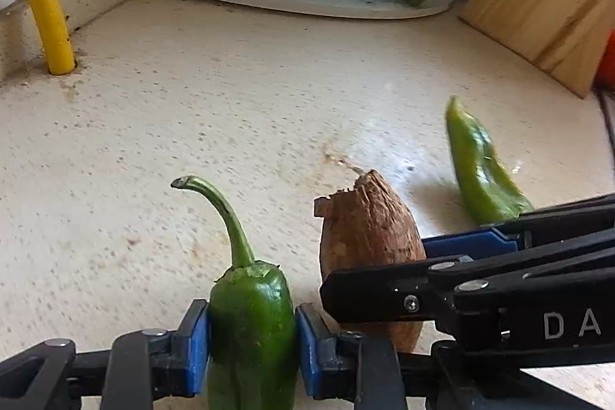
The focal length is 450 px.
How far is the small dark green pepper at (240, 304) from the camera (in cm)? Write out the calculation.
Actual size ≈ 2.5 cm
Endpoints: (208, 310), (291, 297)
Size in the image = sqrt((291 - 208)^2 + (310 - 297)^2) = 84 px
Depth = focal length * actual size / size in the image = 450 * 2.5 / 84 = 13.4 cm
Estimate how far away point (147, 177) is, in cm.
22.0
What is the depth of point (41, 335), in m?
0.16
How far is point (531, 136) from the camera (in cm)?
29.3
